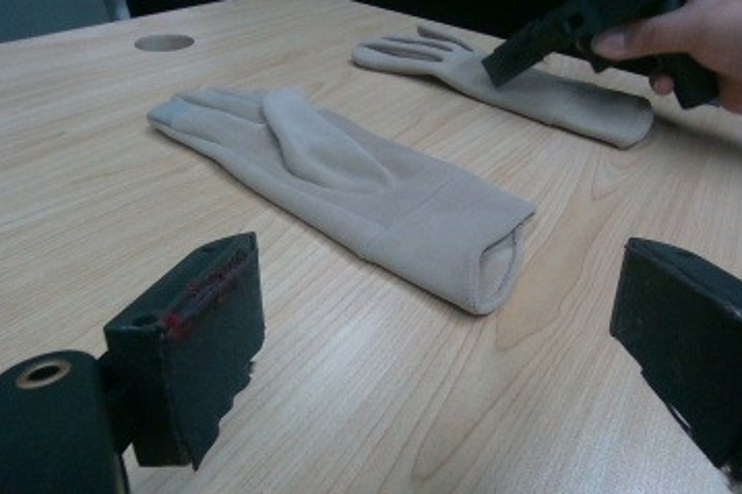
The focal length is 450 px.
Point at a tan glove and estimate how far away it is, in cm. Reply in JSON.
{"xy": [602, 114], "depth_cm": 31.9}
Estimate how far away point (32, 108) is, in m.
0.293
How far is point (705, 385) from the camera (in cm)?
7.3
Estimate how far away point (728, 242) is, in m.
0.232
